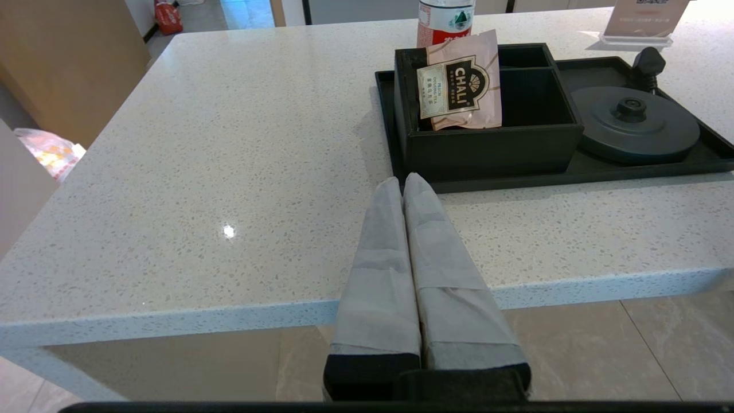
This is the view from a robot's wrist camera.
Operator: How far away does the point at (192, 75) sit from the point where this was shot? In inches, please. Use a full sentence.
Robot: The point at (192, 75) is at a depth of 22.7 inches.
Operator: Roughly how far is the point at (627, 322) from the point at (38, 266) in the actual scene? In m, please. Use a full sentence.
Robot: The real-world distance between the point at (627, 322) and the point at (38, 266) is approximately 1.409 meters.
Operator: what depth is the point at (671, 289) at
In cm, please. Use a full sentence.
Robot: The estimated depth of the point at (671, 289) from the camera is 32.4 centimeters.
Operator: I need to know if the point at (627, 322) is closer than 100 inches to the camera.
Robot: Yes.
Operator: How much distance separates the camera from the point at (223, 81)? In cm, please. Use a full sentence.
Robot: The point at (223, 81) is at a depth of 55.9 centimeters.
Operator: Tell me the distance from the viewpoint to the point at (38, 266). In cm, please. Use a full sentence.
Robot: From the viewpoint of this photo, the point at (38, 266) is 33.3 centimeters away.
